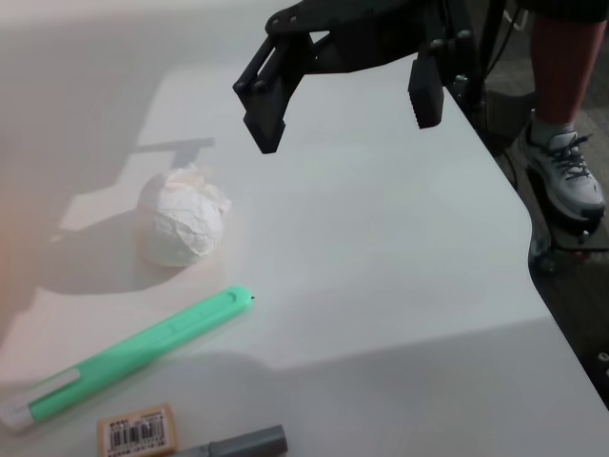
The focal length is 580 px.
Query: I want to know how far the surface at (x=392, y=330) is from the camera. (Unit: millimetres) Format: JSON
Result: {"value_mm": 307}
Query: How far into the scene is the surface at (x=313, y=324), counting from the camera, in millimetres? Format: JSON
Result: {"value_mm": 309}
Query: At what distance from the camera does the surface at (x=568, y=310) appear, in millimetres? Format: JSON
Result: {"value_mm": 1343}
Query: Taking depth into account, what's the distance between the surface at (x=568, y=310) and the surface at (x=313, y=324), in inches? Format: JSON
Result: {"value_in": 47.6}
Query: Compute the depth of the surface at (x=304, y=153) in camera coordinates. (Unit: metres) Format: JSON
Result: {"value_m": 0.407}
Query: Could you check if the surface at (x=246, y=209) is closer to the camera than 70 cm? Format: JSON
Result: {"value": true}
